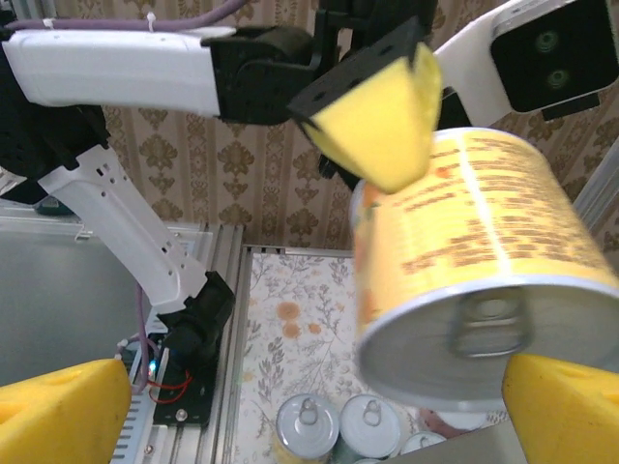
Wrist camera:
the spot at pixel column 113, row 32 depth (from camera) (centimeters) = 28.3
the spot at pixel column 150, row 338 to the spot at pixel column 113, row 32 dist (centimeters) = 43.4
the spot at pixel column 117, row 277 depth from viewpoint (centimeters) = 65.2
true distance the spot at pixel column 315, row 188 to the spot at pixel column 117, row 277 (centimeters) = 39.9
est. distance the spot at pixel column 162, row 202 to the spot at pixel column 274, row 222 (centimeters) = 23.0
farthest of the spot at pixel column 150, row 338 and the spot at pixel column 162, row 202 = spot at pixel column 162, row 202
